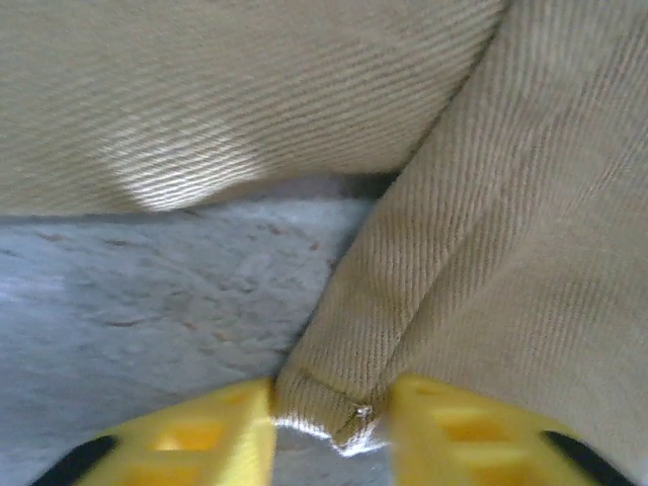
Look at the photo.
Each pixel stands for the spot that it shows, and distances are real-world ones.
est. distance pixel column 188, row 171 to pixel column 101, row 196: 1.5cm.
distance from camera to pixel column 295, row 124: 6.4cm.
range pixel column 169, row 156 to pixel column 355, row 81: 3.2cm.
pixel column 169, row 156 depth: 6.4cm.
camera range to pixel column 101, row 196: 6.5cm.
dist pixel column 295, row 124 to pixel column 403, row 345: 5.1cm.
